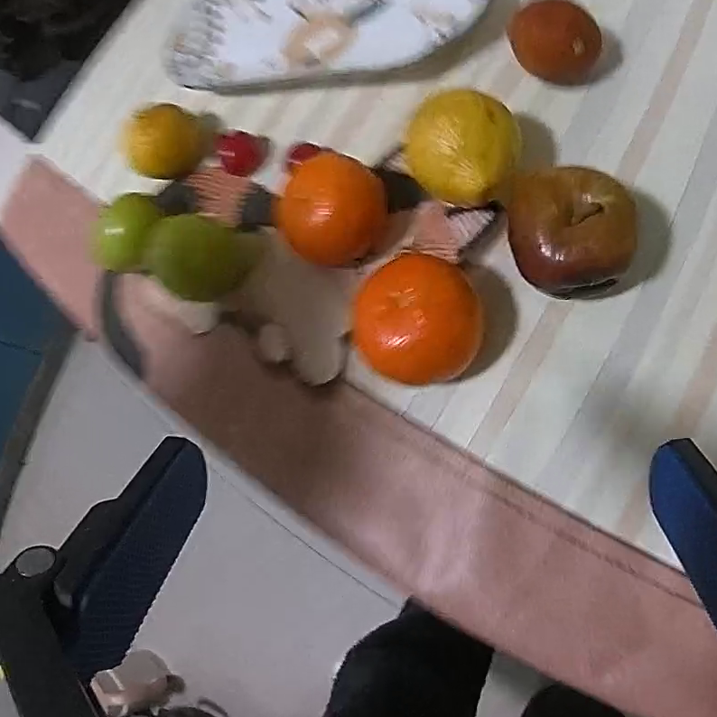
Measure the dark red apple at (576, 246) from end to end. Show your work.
Real span ≈ 6.1 cm
Edges: (561, 166), (585, 291)
Span in pixels = √((585 - 561)² + (291 - 166)²) = 127 px
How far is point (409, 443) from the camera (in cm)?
28.6
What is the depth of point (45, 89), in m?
0.513
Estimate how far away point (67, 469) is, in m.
1.291
